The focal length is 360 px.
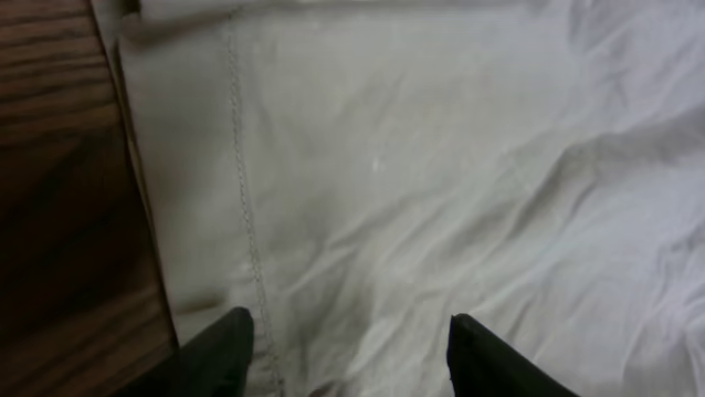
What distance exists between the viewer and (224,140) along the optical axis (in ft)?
0.37

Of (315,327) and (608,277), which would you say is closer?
(315,327)

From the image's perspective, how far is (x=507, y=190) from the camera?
174mm

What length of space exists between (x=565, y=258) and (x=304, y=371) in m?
0.15

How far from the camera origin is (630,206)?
0.731 ft

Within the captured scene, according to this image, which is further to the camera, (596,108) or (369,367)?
(596,108)

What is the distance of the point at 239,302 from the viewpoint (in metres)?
0.12

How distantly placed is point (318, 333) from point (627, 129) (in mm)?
217

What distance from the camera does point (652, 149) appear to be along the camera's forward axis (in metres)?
0.23

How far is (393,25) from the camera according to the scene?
0.14 m

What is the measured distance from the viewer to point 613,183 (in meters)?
0.21

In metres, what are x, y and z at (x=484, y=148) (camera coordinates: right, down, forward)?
(0.061, -0.023, 0.164)

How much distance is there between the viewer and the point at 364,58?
0.433ft

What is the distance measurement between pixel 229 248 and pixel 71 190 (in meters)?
0.05

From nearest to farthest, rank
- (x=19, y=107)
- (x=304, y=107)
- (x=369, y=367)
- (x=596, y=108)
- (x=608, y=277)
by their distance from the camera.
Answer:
1. (x=19, y=107)
2. (x=304, y=107)
3. (x=369, y=367)
4. (x=596, y=108)
5. (x=608, y=277)

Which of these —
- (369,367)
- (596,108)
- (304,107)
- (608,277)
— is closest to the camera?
(304,107)

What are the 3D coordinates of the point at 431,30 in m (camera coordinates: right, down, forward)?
(0.032, -0.068, 0.144)

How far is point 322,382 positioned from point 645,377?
26.6 cm

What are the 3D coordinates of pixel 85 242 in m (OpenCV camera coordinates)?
(-0.075, 0.012, 0.100)

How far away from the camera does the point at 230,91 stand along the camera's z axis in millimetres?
113

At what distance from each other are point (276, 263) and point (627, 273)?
0.775 feet
